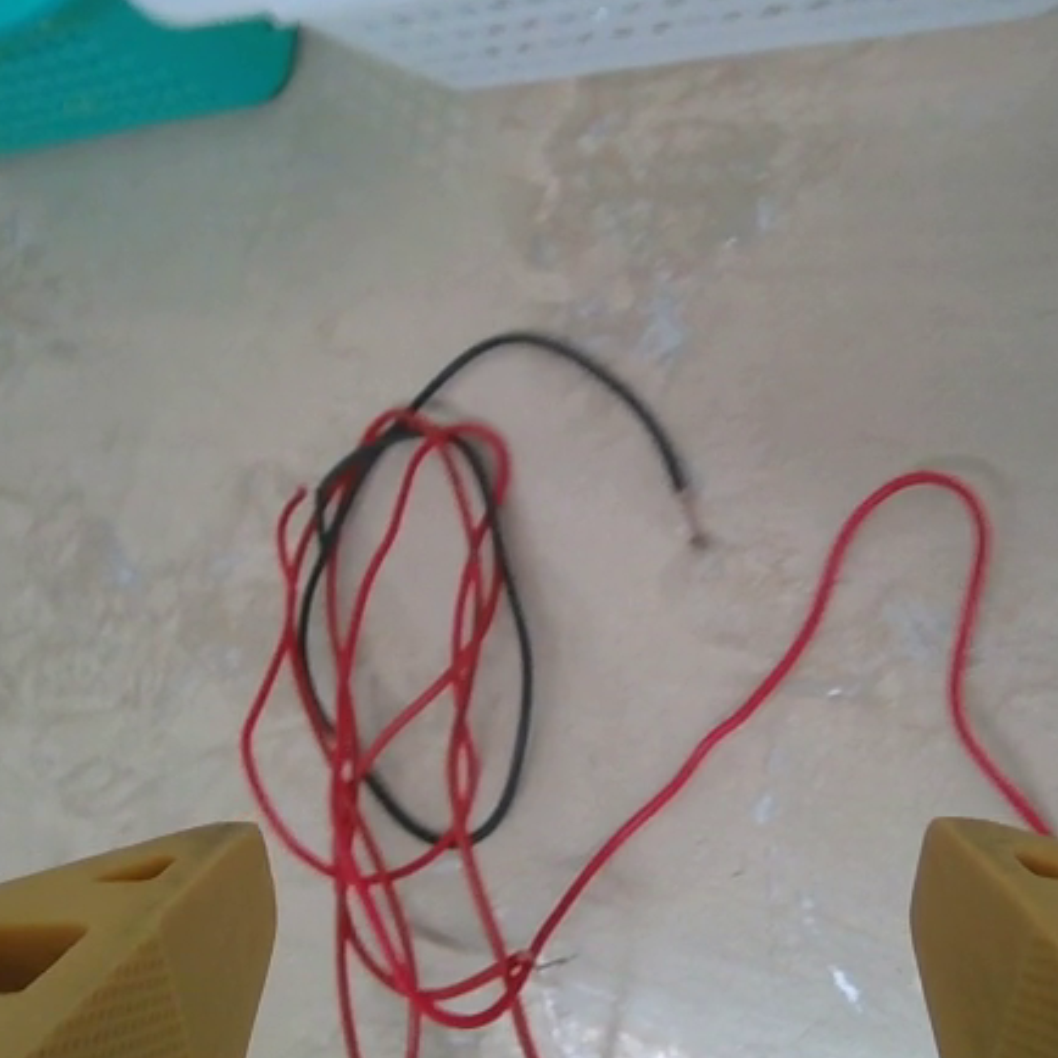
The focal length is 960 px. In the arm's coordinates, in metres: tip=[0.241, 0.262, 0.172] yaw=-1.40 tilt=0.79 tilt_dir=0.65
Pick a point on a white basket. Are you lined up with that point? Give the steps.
White basket: at (656, 10)
Where the gripper would land if lowered straight down: (869, 781)
Gap right in the picture ≈ -0.031 m
Gap up in the picture ≈ 0.190 m
Picture right, in the arm's axes = (cos(yaw), sin(yaw)) = (cos(-1.40), sin(-1.40)) = (0.170, -0.985)
Picture up, in the arm's axes = (-sin(yaw), cos(yaw)) = (0.985, 0.170)
Move = gap right × picture right + gap up × picture up = -0.031 × (0.170, -0.985) + 0.190 × (0.985, 0.170) = (0.182, 0.063) m
Target = tip + move = (0.241, 0.262) + (0.182, 0.063) = (0.423, 0.325) m
Distance to move = √(0.182² + 0.063²) = 0.193 m
Lined up (within 0.02 m)? 0.193 ≥ 0.02, so no
